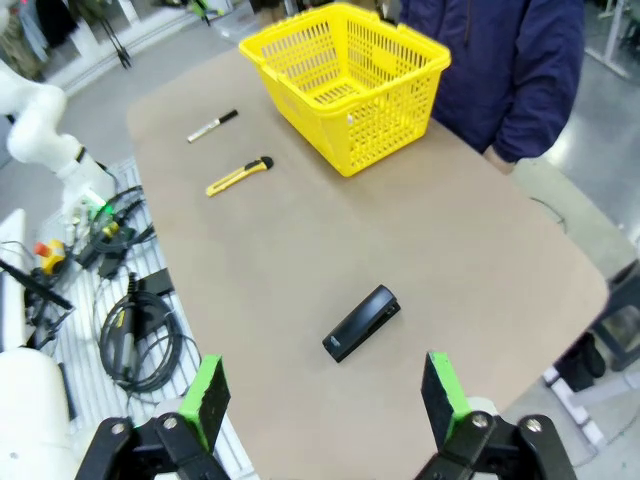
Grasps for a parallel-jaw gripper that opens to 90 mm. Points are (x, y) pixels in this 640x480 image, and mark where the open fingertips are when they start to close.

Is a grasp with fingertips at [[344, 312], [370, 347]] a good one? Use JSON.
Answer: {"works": true}

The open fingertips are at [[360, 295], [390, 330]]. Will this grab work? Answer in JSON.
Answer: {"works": true}

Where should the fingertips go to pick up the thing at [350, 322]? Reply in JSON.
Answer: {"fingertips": [[343, 305], [384, 342]]}

